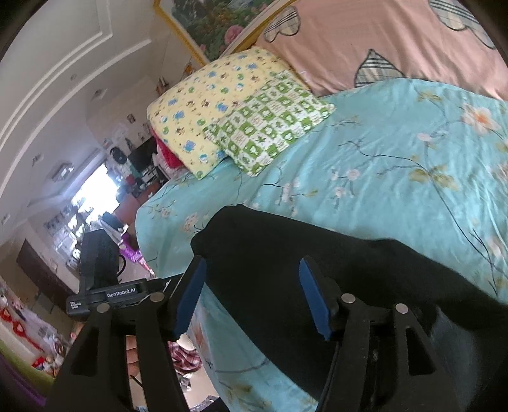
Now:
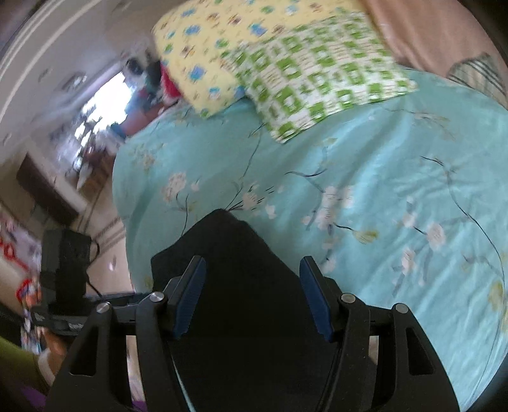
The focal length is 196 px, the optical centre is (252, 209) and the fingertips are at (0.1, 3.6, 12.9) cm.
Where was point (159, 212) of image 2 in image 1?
[183, 240]
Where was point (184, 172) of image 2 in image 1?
[196, 213]
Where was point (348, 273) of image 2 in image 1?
[305, 211]
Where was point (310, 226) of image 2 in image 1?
[279, 203]
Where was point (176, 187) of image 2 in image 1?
[192, 222]
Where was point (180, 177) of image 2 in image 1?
[194, 216]
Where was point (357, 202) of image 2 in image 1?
[302, 182]
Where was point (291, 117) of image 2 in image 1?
[257, 159]
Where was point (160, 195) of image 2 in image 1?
[181, 230]
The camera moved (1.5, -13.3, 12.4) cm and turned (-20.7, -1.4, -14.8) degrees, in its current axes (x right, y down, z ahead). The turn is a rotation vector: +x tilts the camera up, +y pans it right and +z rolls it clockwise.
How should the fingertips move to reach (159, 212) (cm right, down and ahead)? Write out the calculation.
In image 1: (183, 240)
Lens distortion: small
With the camera's turn undone = (183, 240) rotated by (20.7, 1.4, 14.8) degrees = (190, 151)
Shift in y = 151 - 212 = -61 px
Pixels from centre = 151 - 209 = -58 px
Depth = (focal length · move down - pixels from centre · move ahead) / shift = (196 · (-13.3) - (-58) · 12.4) / (-61) = (-2606.8 - (-719.2)) / (-61) = -1887.6 / (-61) = 30.9 cm
Right of the camera ≈ -15.9 cm
Down from the camera ≈ 0.5 cm
From the fingertips = (right, down, depth) - fingertips = (-15.9, 0.5, 30.9) - (0.1, 3.6, 12.9) = (-16.0, -3.1, 18.0) cm
Would the fingertips close on that exact spot? no
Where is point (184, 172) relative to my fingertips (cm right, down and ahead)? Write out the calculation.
In image 1: (196, 213)
Lens distortion: small
With the camera's turn undone = (196, 213) rotated by (20.7, 1.4, 14.8) degrees = (208, 125)
Shift in y = 125 - 172 = -47 px
Pixels from centre = 125 - 209 = -84 px
Depth = (focal length · move down - pixels from centre · move ahead) / shift = (196 · (-13.3) - (-84) · 12.4) / (-47) = (-2606.8 - (-1041.6)) / (-47) = -1565.2 / (-47) = 33.3 cm
Right of the camera ≈ -12.2 cm
Down from the camera ≈ -6.7 cm
From the fingertips = (right, down, depth) - fingertips = (-12.2, -6.7, 33.3) - (0.1, 3.6, 12.9) = (-12.3, -10.3, 20.4) cm
Would the fingertips close on that exact spot? no
